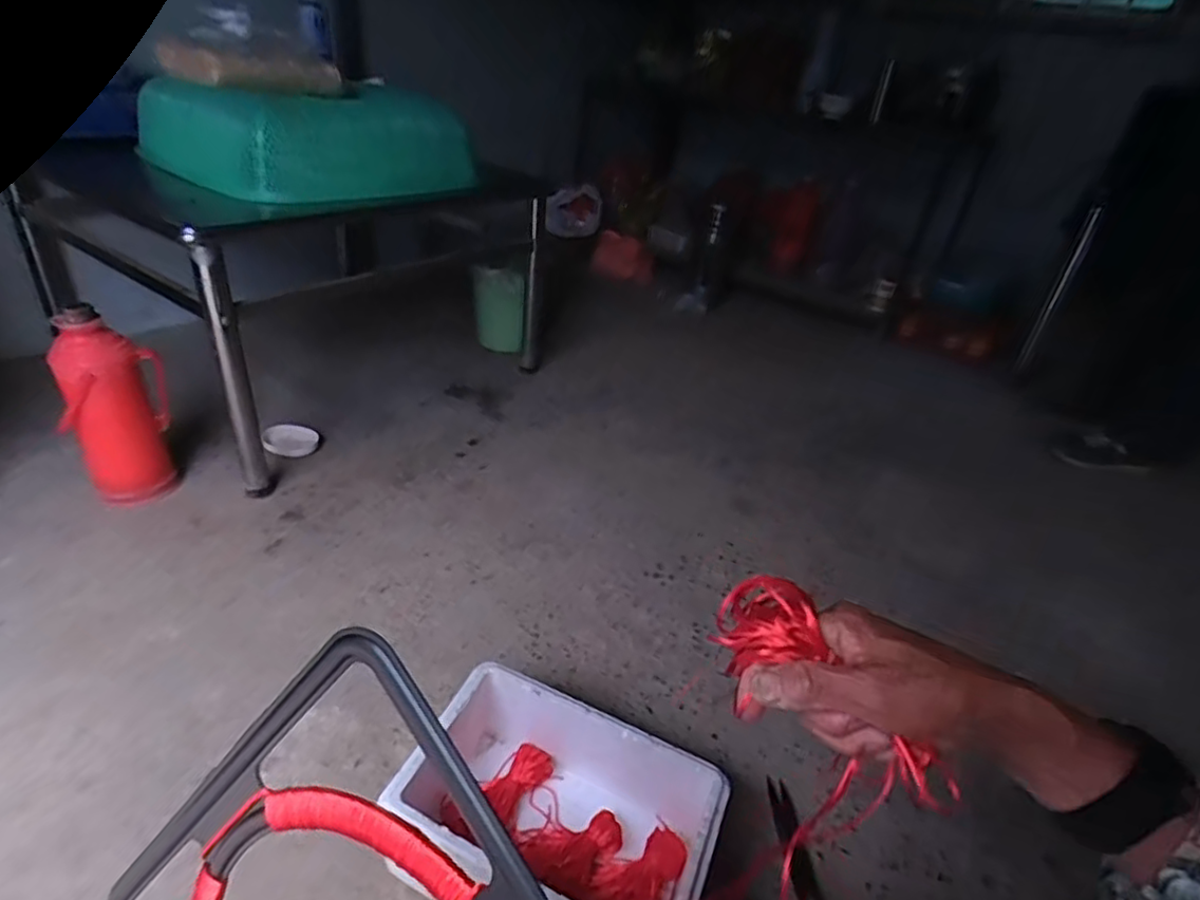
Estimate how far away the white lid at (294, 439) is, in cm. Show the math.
Edge pixels: (260, 437), (321, 444)
Actual size: about 13.7 cm
Size in pixels = sqrt((321 - 260)^2 + (444 - 437)^2) = 61 px
Focal length: about 640 px
Depth = focal length * actual size / size in pixels = 640 * 13.7 / 61 = 143.7 cm
